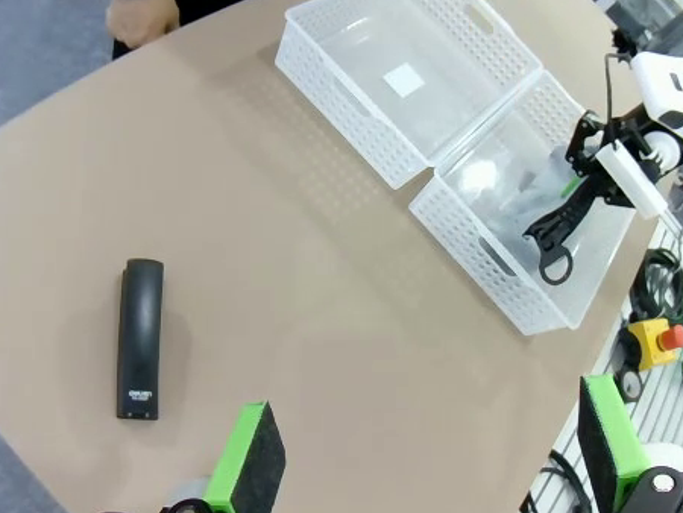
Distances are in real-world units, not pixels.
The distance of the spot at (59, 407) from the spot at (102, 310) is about 3.4 inches.
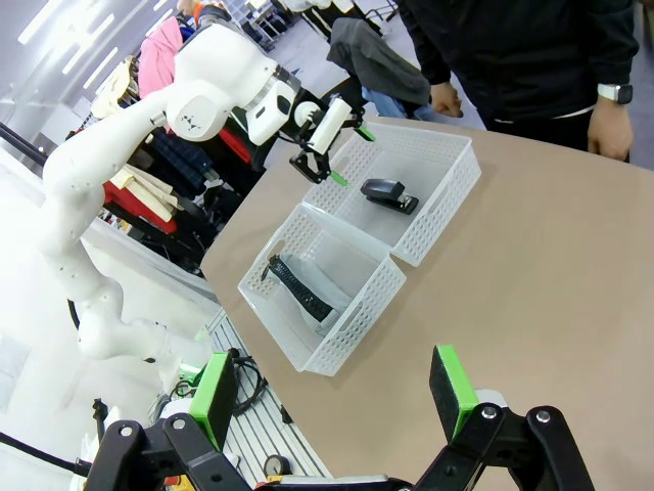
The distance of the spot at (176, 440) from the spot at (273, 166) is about 42.1 inches.
